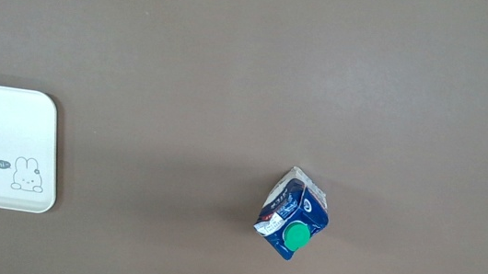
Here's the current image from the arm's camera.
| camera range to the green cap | 43.5 cm. |
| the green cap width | 3.5 cm. |
